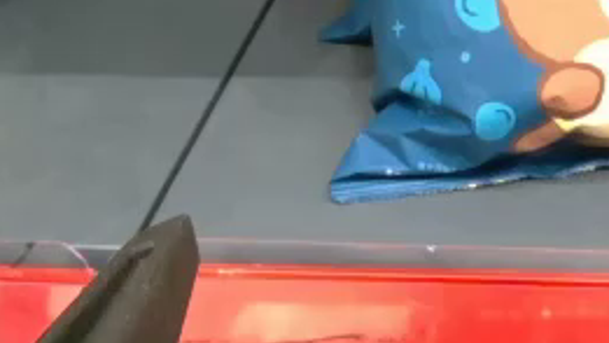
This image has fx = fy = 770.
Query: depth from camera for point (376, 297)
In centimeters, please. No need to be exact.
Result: roughly 26 cm
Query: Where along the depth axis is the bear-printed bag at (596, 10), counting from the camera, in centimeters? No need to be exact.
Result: roughly 26 cm
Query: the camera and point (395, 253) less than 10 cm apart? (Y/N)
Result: N
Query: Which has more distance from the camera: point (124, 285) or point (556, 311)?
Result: point (556, 311)
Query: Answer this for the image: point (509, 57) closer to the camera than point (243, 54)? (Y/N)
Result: Y
